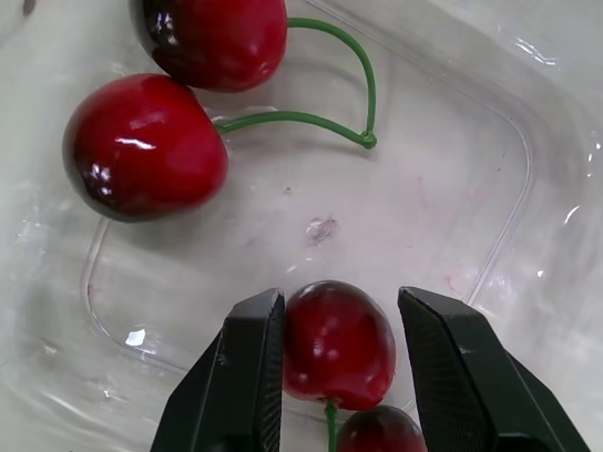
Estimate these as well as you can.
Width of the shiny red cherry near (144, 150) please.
About 2.9 centimetres across.

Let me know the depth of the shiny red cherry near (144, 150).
Close to 8.0 centimetres.

